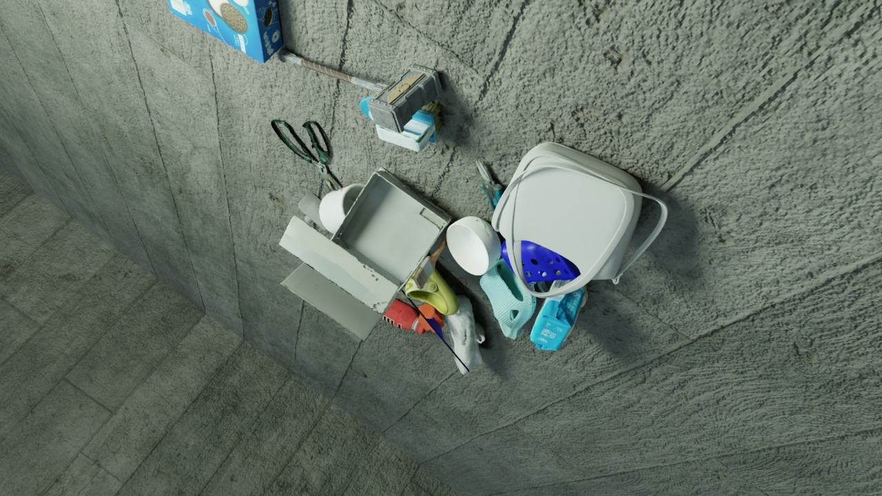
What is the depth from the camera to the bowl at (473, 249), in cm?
111.2
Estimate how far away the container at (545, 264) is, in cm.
99.5
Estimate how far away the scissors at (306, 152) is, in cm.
126.3
